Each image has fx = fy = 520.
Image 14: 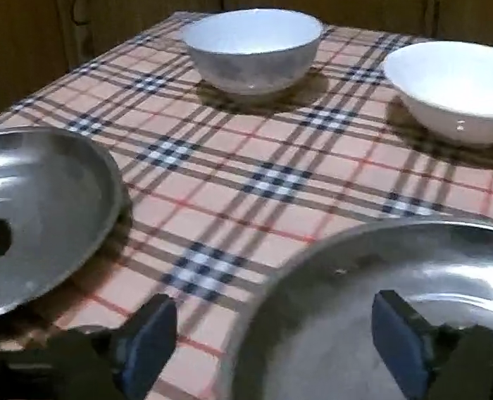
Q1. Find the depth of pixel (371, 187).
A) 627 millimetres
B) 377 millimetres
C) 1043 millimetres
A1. B

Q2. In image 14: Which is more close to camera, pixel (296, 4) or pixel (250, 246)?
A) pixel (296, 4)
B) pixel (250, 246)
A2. B

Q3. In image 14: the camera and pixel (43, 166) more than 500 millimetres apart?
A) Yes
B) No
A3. B

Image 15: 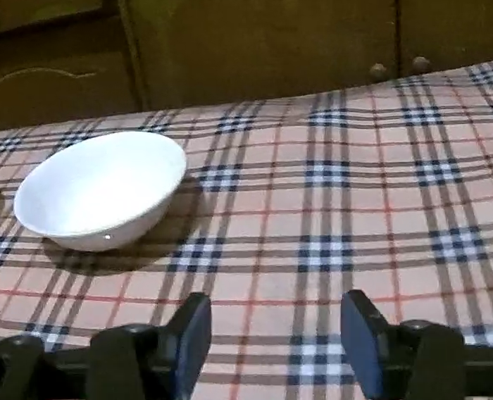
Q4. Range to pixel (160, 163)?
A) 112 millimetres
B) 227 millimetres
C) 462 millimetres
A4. C

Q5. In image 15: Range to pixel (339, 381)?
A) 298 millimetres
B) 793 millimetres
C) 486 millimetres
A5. A

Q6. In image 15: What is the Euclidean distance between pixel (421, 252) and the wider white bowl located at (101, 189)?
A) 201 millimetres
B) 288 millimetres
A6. B

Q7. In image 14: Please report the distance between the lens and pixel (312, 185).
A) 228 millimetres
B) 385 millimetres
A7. B

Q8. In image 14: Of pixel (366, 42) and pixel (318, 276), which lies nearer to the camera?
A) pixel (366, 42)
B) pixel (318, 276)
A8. B

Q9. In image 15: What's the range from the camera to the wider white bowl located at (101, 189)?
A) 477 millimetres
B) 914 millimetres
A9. A

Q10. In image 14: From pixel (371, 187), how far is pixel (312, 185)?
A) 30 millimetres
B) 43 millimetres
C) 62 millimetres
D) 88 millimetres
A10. B

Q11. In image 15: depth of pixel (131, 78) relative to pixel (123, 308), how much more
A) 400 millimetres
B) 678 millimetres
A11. A

